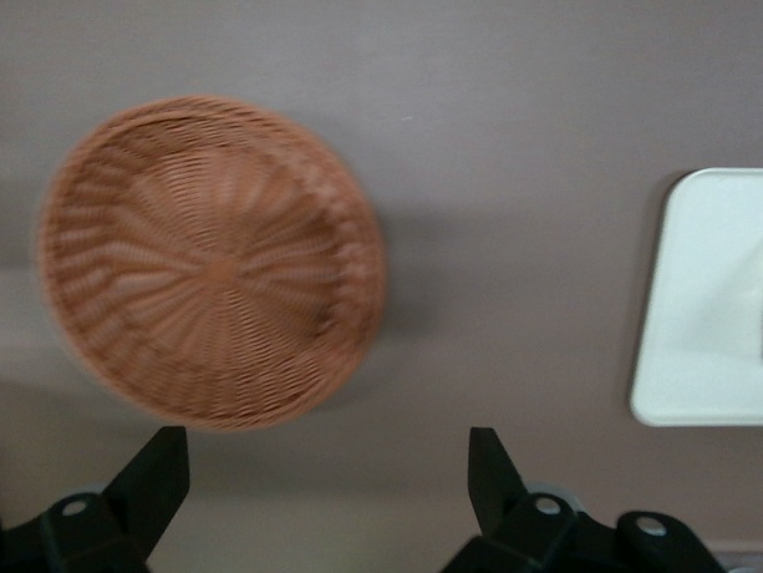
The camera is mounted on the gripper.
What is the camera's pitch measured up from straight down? 17°
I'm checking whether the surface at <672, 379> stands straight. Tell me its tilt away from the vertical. 90°
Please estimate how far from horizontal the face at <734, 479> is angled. 0°
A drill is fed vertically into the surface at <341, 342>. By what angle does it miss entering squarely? 53°
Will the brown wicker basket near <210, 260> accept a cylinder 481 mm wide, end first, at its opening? no
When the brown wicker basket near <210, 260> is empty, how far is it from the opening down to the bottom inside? 46 mm
